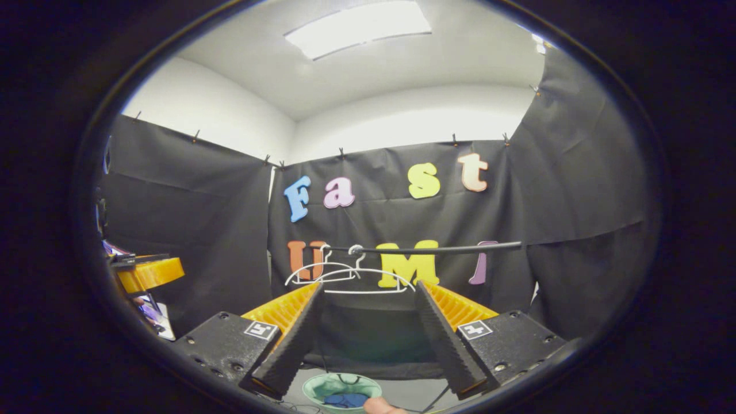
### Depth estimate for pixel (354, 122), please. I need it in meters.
About 1.824 m.

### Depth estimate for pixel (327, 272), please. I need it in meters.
About 1.036 m.

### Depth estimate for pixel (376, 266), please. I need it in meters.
About 1.001 m.

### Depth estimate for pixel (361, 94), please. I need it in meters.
About 1.867 m.

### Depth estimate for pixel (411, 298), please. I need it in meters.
About 0.916 m.

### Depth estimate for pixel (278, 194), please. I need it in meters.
About 1.283 m.

